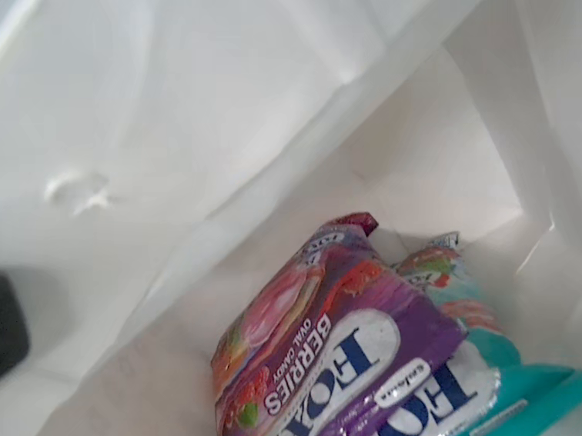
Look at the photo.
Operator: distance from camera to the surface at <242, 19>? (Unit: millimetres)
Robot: 67
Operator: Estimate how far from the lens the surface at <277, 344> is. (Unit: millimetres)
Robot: 260
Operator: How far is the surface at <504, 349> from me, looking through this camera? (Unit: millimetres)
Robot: 210
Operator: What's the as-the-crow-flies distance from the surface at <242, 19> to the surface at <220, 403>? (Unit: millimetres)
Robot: 239
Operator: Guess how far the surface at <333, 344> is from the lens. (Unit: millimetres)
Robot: 226
